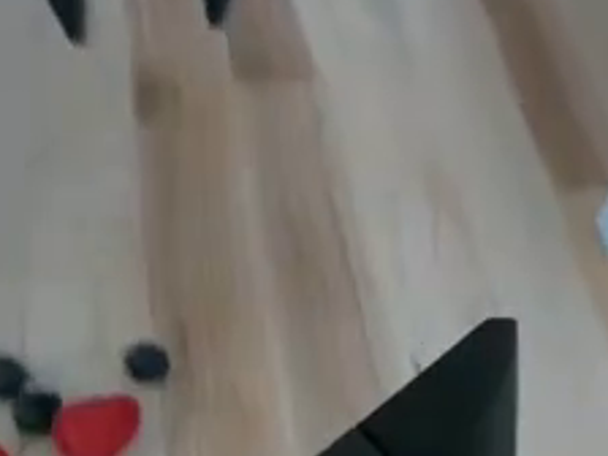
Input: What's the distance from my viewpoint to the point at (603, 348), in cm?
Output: 34.9 cm
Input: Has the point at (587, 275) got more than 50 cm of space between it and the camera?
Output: no
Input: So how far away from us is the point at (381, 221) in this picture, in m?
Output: 0.383 m
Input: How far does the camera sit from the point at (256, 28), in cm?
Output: 44.5 cm
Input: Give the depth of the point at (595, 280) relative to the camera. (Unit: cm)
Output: 36.6 cm
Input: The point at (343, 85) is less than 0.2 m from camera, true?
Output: no
